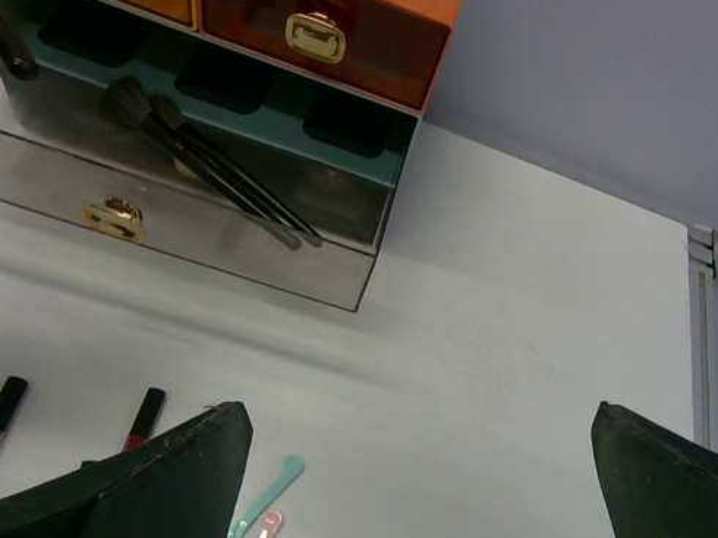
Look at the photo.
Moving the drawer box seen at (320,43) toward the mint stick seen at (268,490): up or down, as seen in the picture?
down
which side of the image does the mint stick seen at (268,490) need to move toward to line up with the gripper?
right
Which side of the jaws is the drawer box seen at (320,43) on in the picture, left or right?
left
